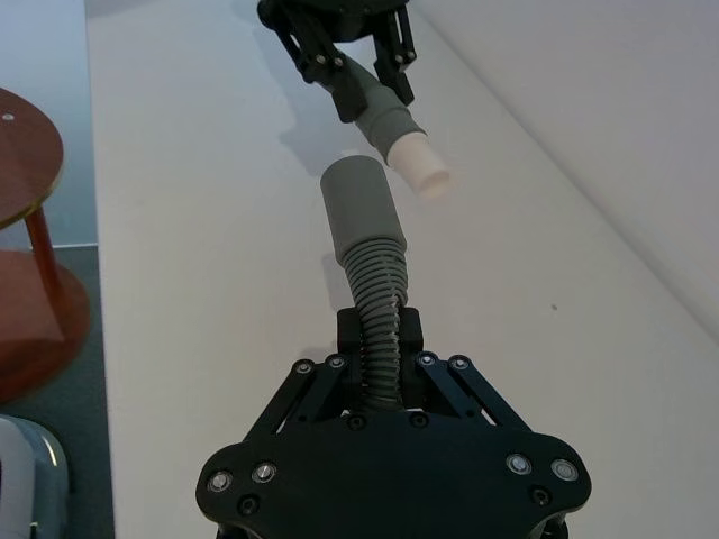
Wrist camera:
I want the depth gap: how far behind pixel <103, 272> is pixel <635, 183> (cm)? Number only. 20.1
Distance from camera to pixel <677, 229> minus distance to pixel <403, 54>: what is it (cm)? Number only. 19.1
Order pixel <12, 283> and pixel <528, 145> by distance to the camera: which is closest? pixel <528, 145>
